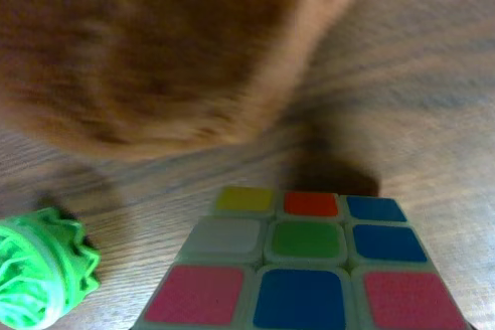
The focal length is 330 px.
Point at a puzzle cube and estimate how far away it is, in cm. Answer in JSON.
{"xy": [302, 322], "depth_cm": 5.9}
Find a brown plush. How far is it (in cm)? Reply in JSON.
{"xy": [226, 51], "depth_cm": 11.6}
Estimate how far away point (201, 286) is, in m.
0.07
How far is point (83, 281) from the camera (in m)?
0.15
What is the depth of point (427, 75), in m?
0.10
